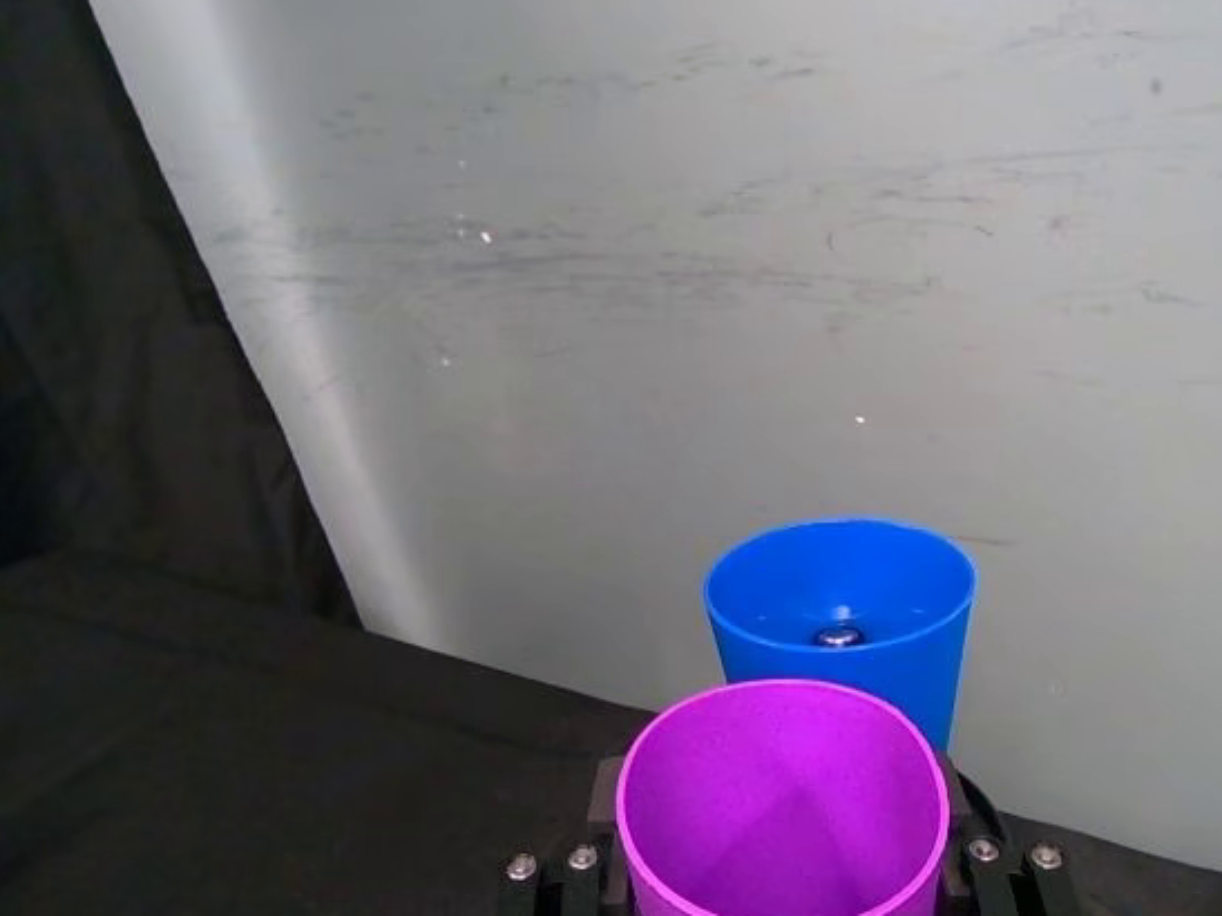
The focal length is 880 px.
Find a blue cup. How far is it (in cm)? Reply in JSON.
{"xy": [858, 602], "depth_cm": 23.2}
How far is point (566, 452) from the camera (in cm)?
81.3
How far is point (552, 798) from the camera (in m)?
0.40
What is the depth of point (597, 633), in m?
0.92
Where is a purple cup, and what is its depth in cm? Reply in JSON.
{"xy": [785, 807], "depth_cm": 15.9}
